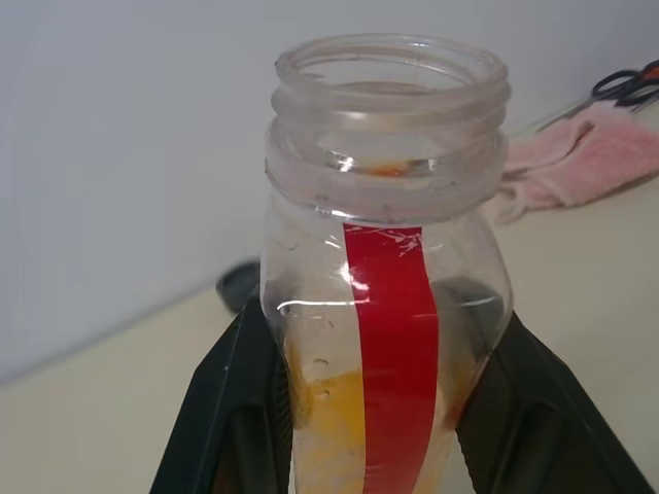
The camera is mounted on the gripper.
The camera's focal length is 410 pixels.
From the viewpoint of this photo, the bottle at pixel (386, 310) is 6cm away.
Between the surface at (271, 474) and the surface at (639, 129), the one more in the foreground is the surface at (271, 474).
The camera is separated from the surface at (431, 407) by 7cm.
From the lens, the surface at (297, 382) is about 7cm away.
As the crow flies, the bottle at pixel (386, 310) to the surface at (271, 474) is 3cm.
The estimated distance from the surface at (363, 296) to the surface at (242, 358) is 2cm.
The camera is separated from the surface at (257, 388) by 6cm.
